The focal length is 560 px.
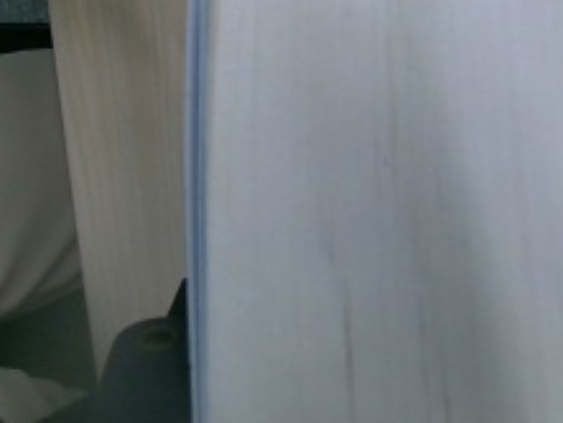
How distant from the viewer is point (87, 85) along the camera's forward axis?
12.09 inches

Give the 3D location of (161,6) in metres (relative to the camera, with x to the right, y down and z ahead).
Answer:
(-0.068, -0.117, 0.319)

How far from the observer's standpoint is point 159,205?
292 mm

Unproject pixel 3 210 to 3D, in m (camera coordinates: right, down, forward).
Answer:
(-0.186, -0.001, 0.378)

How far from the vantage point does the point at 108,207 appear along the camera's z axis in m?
0.292

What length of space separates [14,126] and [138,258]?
0.166 metres

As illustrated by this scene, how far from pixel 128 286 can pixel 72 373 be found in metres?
0.164

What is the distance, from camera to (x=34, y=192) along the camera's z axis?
0.381 metres

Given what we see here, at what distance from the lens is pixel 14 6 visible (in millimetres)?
1084

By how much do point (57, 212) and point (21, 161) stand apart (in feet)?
0.134

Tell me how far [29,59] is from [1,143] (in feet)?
0.238

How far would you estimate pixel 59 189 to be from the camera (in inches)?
15.17

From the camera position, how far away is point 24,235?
0.384 m

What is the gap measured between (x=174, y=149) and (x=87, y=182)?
0.158 ft

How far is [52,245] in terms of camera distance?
1.283ft

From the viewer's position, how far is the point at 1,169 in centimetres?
37.6

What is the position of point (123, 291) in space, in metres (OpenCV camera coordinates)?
(-0.079, 0.040, 0.282)
